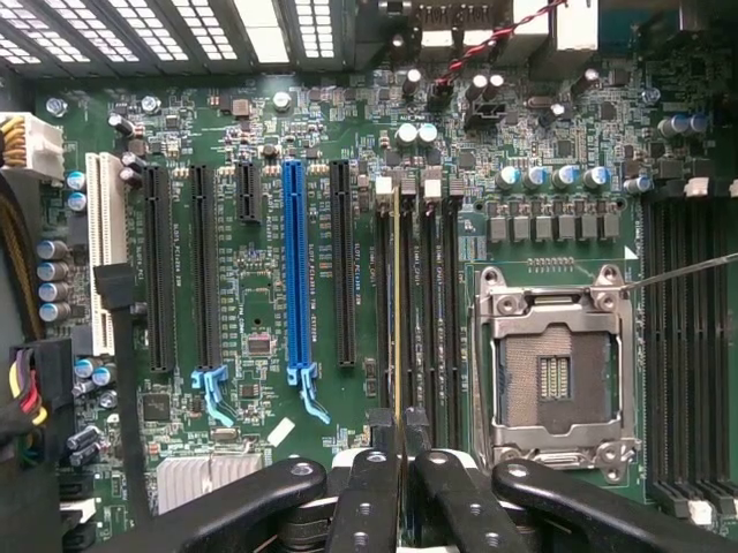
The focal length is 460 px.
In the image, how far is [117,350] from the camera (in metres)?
0.190

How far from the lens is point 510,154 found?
0.689ft

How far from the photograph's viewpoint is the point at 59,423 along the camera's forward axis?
19.4 centimetres

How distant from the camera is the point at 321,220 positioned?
0.208 meters

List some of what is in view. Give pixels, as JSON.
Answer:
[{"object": "ram", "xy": [398, 311]}]

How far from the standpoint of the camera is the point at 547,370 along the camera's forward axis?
0.688 feet

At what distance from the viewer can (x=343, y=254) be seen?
20.1cm

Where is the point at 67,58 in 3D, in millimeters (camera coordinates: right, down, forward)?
(-124, -93, 186)

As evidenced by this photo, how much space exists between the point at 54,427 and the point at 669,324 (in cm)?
27.9

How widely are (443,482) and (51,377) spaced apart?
0.175 meters

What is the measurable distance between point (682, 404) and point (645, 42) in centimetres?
17.0

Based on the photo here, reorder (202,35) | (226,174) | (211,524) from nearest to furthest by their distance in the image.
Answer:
(211,524) < (202,35) < (226,174)

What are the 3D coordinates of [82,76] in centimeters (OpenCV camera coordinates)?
(-12.8, -9.3, 20.2)

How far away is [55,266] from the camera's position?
0.198 m

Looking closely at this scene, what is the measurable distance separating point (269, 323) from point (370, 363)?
5.0 cm

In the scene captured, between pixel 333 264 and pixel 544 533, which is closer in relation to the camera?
pixel 544 533

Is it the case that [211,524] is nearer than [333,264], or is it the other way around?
[211,524]

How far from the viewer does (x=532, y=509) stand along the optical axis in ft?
0.310
